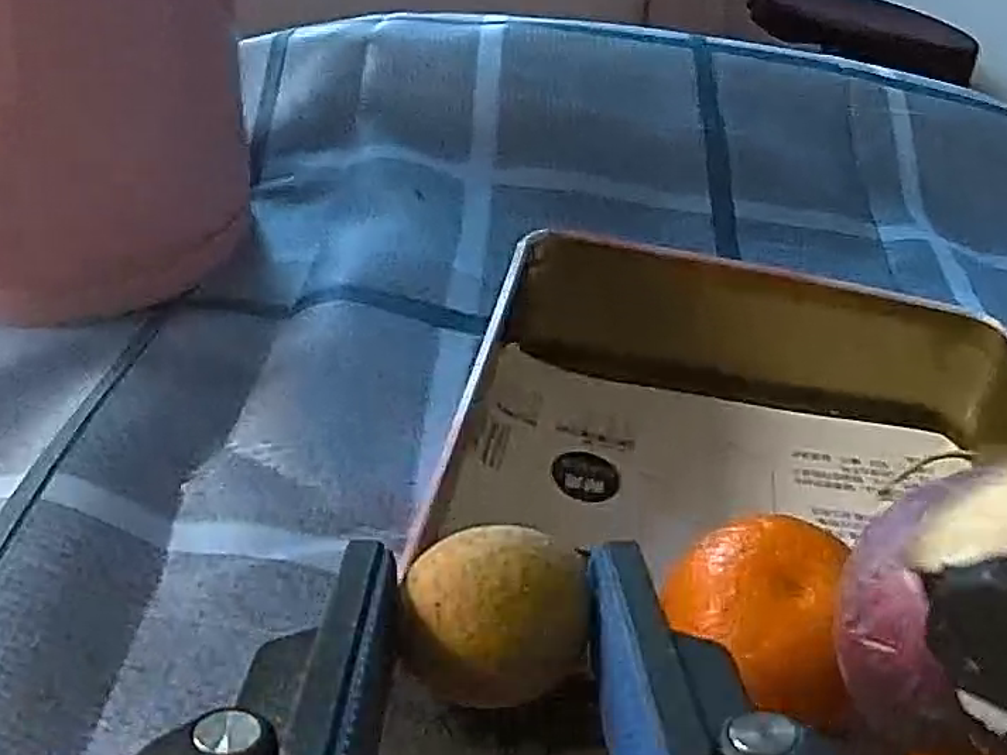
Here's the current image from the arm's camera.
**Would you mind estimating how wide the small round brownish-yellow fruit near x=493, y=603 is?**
About 2.4 cm across.

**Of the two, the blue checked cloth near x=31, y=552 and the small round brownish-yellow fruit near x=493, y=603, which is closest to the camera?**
Should be the small round brownish-yellow fruit.

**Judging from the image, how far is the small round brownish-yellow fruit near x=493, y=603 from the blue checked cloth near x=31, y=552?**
Roughly 13.0 cm in a straight line.

